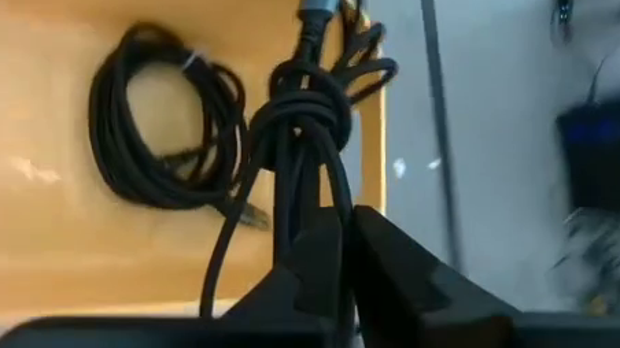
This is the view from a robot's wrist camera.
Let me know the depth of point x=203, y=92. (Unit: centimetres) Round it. 23 cm
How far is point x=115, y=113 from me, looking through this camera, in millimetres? 195 mm
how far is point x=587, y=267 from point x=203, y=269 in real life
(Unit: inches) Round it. 92 in
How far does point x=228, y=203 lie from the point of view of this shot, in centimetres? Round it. 23 cm
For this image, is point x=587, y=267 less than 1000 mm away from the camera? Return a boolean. false
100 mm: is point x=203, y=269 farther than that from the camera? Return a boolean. true
